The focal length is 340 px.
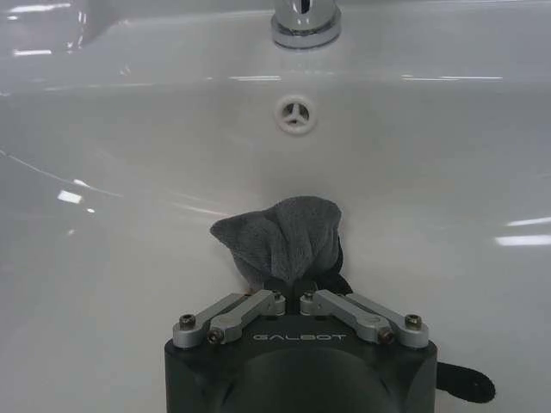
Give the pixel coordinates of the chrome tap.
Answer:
(306, 21)

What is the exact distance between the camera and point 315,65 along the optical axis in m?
0.220

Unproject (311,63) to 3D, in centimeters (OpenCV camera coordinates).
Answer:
(2.6, -9.6, 22.1)

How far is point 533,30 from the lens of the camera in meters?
0.209

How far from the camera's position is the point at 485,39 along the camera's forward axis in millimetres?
211

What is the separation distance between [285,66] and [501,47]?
0.439ft

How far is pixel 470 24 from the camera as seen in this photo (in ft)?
0.722

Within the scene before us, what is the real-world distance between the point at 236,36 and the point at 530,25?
7.64 inches

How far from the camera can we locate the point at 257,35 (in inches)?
9.56

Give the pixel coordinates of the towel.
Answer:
[284, 237]

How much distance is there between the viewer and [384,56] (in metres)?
0.215

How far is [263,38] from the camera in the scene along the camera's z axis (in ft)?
0.788

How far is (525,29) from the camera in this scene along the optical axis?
0.690 ft

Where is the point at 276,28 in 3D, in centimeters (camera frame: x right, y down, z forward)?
(0.4, -12.6, 23.3)
